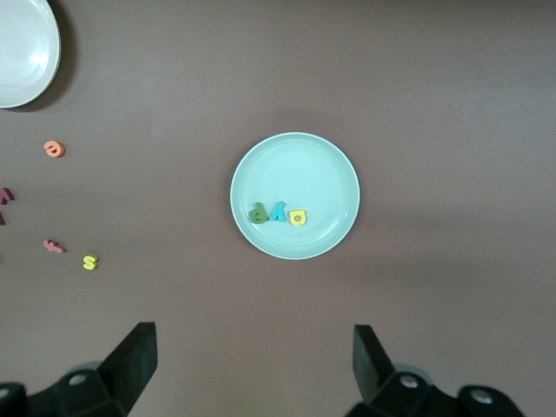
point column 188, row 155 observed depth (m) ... 0.533
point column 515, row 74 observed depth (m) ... 0.489
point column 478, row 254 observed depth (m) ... 0.547
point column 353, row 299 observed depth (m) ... 0.573
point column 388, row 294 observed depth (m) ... 0.568
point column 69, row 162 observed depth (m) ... 0.542
